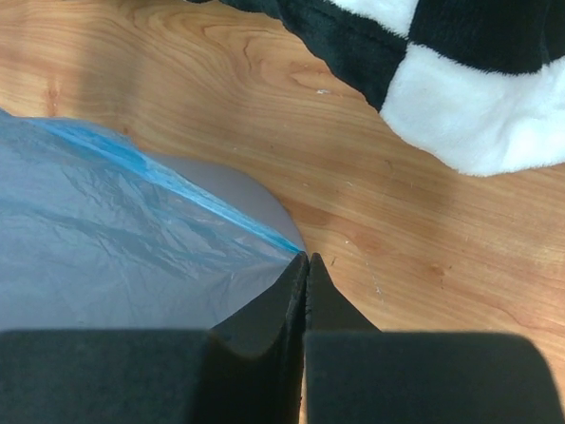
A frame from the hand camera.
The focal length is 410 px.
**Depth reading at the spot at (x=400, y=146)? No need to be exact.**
It's roughly 263 mm from the lens.

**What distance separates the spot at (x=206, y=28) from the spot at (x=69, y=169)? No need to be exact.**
Somewhere around 144 mm.

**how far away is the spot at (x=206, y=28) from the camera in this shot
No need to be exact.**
I'd say 319 mm.

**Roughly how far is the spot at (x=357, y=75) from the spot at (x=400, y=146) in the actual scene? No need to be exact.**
They're about 85 mm apart.

